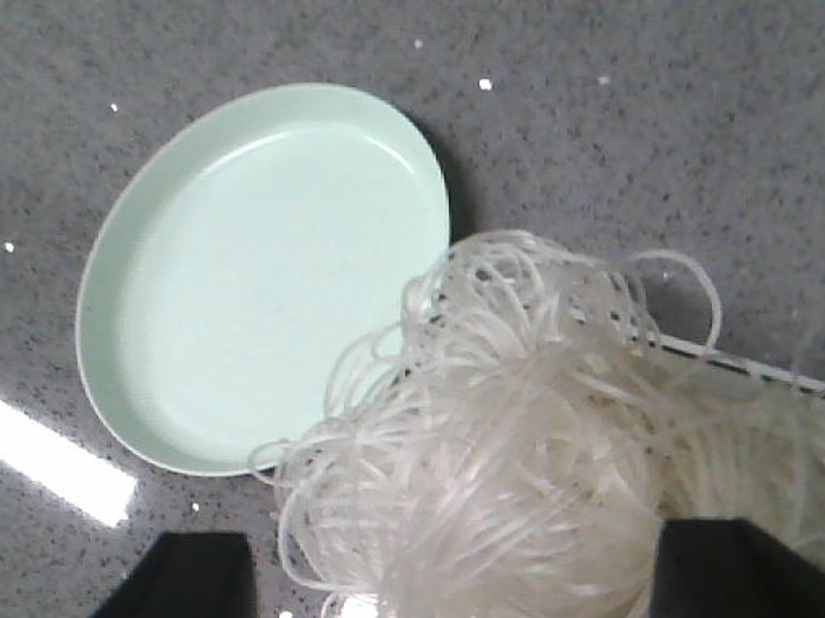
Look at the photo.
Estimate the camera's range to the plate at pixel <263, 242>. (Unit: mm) Approx. 363 millimeters
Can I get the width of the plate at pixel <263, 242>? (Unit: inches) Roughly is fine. Approx. 7 inches
